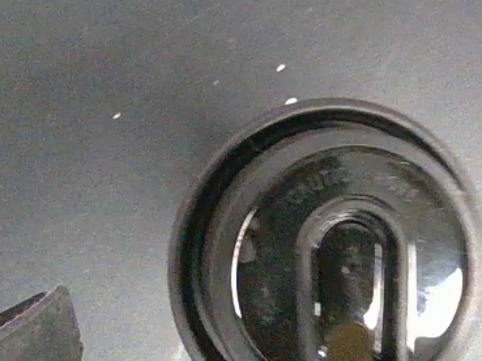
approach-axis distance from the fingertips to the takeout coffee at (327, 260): 3.0 centimeters
